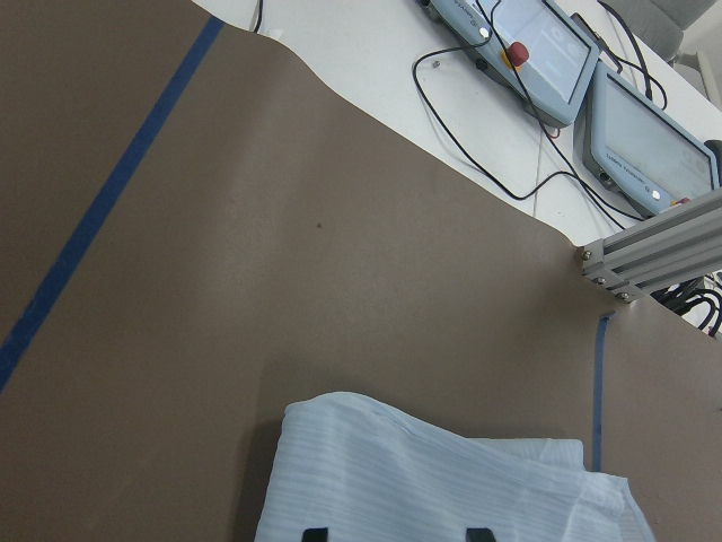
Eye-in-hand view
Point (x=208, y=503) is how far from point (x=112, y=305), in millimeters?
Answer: 113 mm.
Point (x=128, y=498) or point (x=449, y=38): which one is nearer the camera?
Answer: Point (x=128, y=498).
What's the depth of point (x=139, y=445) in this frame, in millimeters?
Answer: 259 mm.
